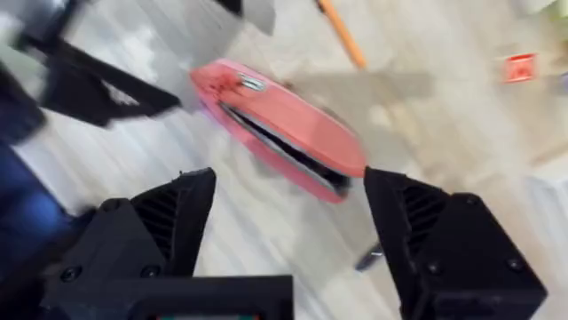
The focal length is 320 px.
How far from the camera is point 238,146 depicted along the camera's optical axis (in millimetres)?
439

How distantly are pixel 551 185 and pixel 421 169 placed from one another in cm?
14.8

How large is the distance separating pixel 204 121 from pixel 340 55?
19.5 cm

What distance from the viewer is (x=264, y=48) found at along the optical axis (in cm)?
40.7

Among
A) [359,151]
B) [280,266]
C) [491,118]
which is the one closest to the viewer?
[359,151]

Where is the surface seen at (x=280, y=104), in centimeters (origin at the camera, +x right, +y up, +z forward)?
(-0.8, 5.7, 36.1)

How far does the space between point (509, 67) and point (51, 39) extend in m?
0.434

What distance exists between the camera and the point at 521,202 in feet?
1.444

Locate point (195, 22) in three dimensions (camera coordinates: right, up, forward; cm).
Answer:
(-11.5, 16.6, 40.4)

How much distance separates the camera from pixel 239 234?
0.470m

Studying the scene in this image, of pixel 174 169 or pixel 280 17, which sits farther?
pixel 174 169

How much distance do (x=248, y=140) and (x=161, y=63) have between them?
0.556 ft

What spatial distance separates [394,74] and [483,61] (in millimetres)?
107

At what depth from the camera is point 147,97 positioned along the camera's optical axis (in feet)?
0.905

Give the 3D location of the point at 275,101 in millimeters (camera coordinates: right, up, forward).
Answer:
(-14, 60, 360)

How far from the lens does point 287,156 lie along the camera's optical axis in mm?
348

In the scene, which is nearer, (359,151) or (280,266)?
(359,151)

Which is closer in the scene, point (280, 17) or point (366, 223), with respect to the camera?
point (280, 17)

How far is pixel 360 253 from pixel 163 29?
0.403 metres

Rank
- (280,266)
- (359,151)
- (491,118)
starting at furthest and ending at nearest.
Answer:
1. (280,266)
2. (491,118)
3. (359,151)

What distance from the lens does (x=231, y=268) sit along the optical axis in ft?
1.589

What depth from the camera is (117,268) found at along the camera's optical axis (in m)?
0.109

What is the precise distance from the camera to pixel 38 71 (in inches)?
16.92
